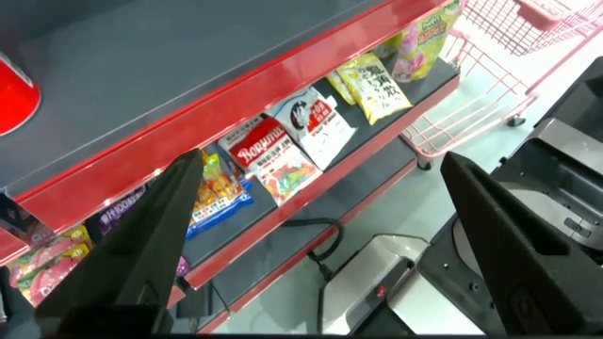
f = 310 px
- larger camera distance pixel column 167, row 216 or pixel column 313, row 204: Pixel column 313, row 204
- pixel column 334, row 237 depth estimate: 1120 millimetres
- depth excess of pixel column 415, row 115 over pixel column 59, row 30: 547 millimetres
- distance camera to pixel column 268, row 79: 282 millimetres
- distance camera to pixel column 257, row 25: 296 millimetres
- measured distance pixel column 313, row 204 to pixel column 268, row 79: 834 millimetres
